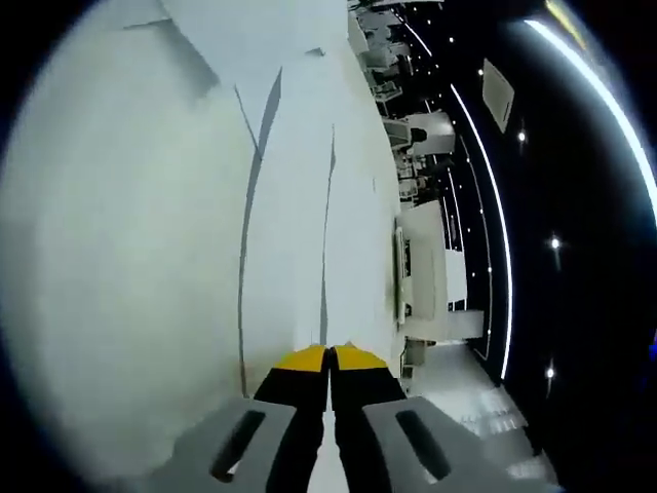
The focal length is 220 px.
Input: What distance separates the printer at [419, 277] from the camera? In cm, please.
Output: 62.5 centimetres
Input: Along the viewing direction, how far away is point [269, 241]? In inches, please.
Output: 4.2 inches
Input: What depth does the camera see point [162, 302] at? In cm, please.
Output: 5.2 centimetres
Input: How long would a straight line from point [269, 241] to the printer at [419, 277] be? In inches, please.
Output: 24.0 inches
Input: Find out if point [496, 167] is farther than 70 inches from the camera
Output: yes
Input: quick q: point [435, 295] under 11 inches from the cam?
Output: no
